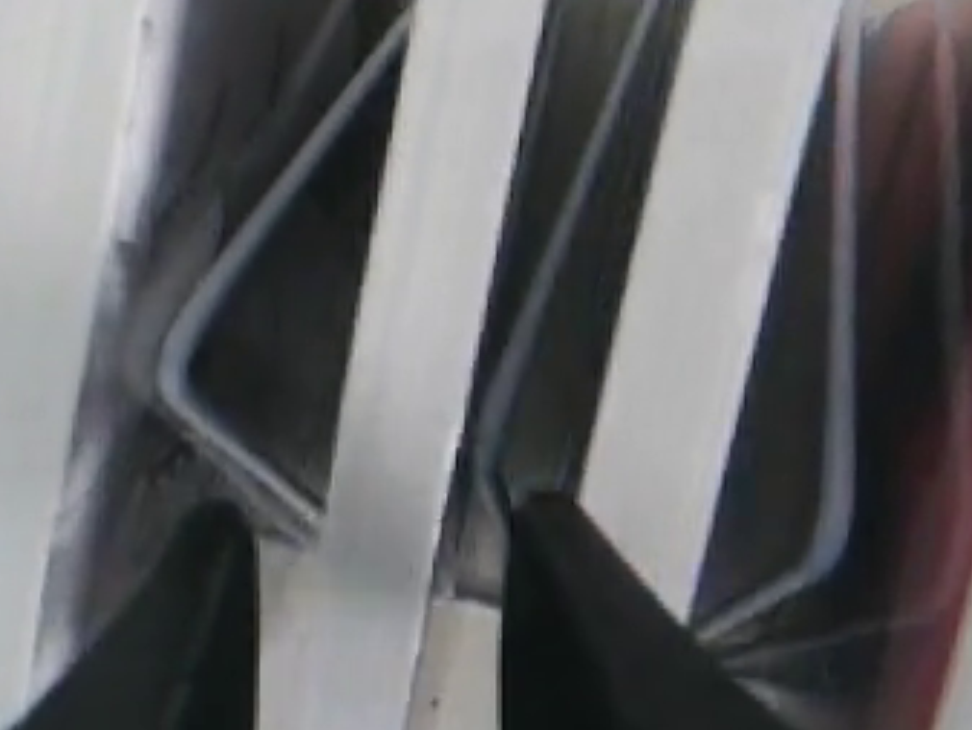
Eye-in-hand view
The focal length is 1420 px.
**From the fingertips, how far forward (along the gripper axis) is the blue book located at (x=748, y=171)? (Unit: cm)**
The blue book located at (x=748, y=171): 1.6cm.

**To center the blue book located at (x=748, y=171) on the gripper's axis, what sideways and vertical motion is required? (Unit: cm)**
Aligning the claw with the blue book located at (x=748, y=171) in the gripper's frame takes 3.2cm to the right and 3.3cm up.

